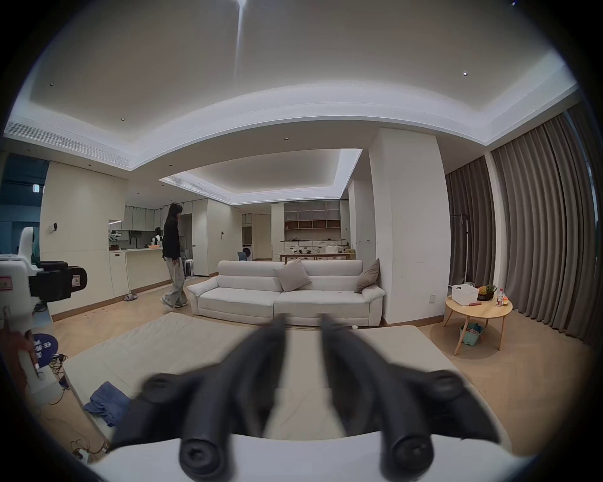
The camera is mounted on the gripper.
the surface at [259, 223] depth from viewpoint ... 6106 millimetres.
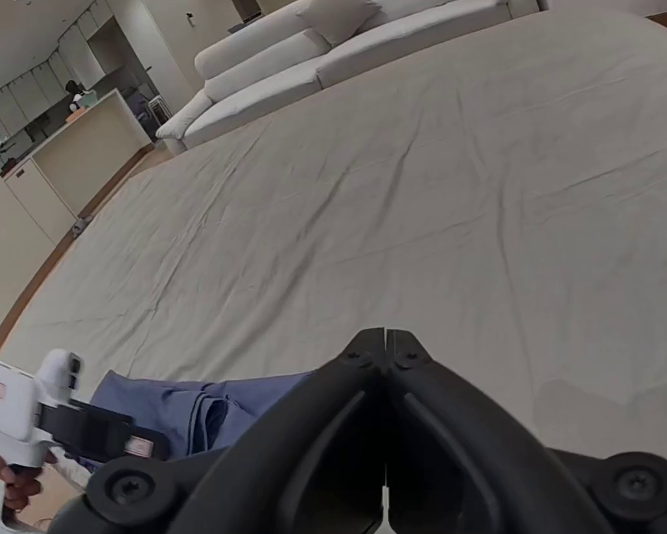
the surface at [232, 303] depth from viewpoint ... 524 millimetres.
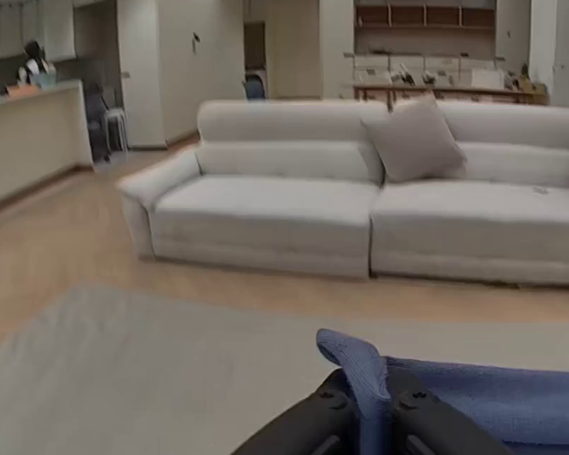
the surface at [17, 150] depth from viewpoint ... 3278 millimetres.
